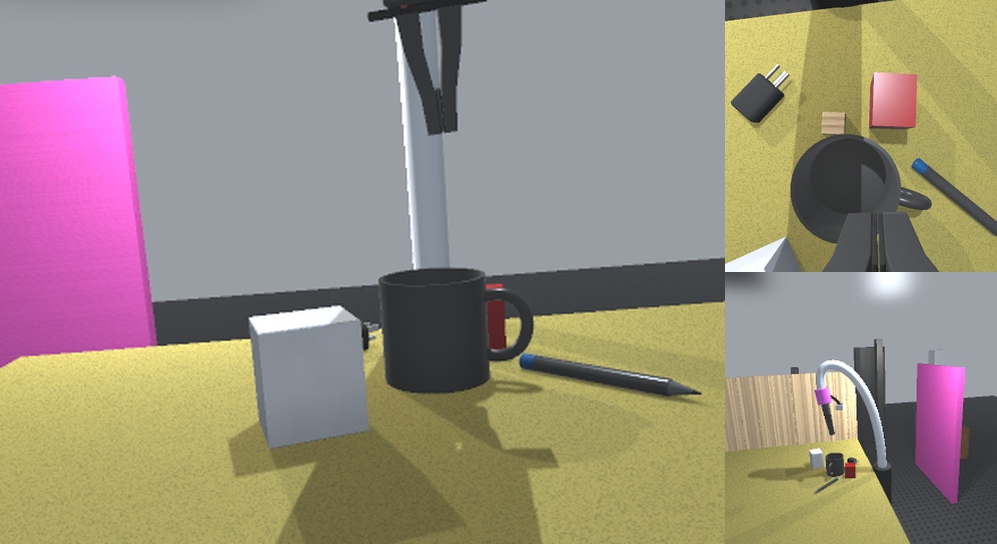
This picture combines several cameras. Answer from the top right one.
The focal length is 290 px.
| the mug left-right relation to gripper | left |
| gripper-frame offset to the plug (meters) | left by 0.11, up by 0.05, forward by 0.18 |
| range to the block near (833,123) from gripper tips (meters) | 0.19 |
